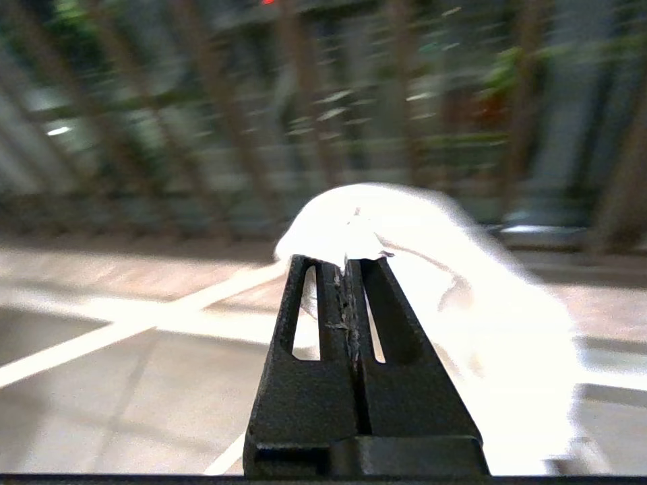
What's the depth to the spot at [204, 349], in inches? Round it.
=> 44 inches
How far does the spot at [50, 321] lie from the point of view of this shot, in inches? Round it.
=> 49 inches
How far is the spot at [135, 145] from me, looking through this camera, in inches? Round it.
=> 32 inches
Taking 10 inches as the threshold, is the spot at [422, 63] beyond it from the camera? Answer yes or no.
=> yes
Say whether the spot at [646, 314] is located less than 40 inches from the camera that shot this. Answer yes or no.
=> yes
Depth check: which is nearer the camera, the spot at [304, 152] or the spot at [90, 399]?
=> the spot at [304, 152]
